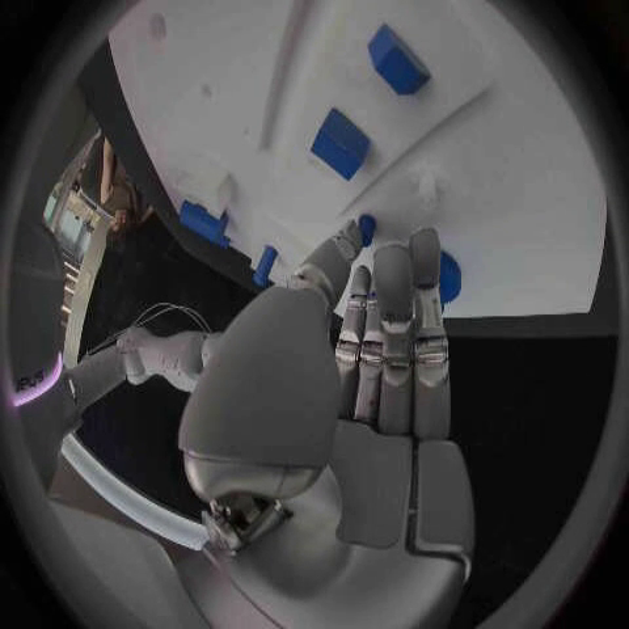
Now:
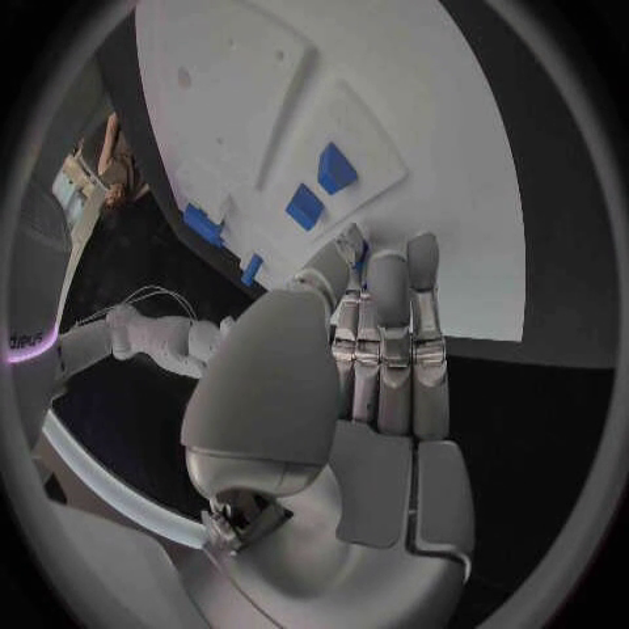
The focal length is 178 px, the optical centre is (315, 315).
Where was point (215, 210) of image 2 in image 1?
[214, 198]
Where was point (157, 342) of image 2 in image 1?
[170, 361]
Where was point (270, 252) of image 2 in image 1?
[286, 240]
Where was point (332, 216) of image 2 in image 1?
[379, 160]
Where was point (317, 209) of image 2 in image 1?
[361, 143]
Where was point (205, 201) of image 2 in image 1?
[201, 191]
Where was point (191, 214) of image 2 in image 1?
[189, 213]
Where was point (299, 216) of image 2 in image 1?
[333, 157]
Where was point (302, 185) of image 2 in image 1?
[333, 111]
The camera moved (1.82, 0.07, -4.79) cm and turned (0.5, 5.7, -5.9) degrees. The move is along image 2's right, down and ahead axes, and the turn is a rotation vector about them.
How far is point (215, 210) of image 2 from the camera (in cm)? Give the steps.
Same point in image 1: (214, 198)
Lens distortion: too large to triangulate
Estimated depth ~ 18.2 cm
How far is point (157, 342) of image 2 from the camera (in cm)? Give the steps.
Same point in image 1: (170, 361)
Lens distortion: too large to triangulate
Estimated depth ~ 32.3 cm
